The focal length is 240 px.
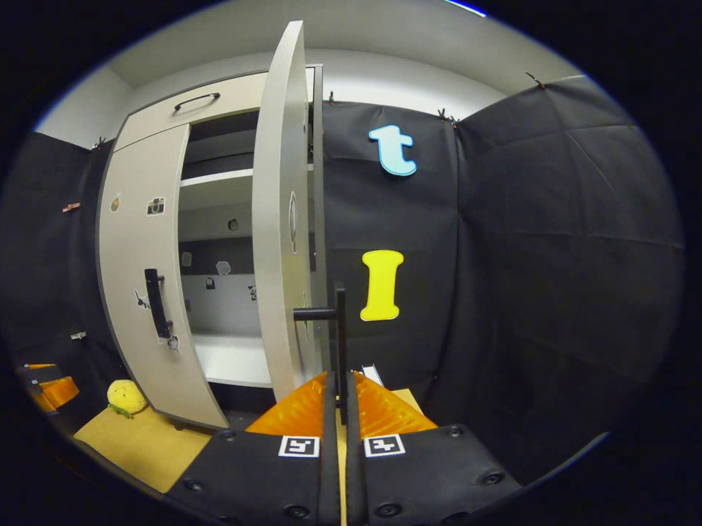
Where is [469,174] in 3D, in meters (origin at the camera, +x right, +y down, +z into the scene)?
(0.511, -0.429, 0.848)

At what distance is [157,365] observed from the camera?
1.014 ft

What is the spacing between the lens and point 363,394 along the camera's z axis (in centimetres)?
10.1

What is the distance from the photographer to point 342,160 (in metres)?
0.786

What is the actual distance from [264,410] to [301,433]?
23.17 inches

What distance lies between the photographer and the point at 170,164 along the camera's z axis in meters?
0.294

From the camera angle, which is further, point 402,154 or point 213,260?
point 402,154

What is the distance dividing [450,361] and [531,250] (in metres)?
0.651

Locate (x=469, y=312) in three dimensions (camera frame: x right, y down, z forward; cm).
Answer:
(49.7, 22.8, 86.4)

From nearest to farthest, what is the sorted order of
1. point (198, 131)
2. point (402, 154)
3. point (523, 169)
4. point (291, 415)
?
point (291, 415)
point (198, 131)
point (523, 169)
point (402, 154)

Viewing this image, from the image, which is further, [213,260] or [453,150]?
[453,150]

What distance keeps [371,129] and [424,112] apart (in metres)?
0.347

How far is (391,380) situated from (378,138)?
3.817 feet

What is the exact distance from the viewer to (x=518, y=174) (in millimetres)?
604

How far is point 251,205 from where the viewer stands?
1.947 feet

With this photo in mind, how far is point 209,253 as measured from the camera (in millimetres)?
584

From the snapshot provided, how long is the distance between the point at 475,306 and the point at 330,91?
118.8 centimetres

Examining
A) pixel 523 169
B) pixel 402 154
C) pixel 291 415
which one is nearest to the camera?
pixel 291 415

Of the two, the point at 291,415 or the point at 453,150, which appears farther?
the point at 453,150

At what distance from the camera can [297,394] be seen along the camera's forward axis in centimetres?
10.1

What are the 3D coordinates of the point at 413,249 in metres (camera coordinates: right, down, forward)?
(0.238, -0.059, 0.866)

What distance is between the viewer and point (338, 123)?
762mm

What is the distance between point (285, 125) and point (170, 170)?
13.31 inches
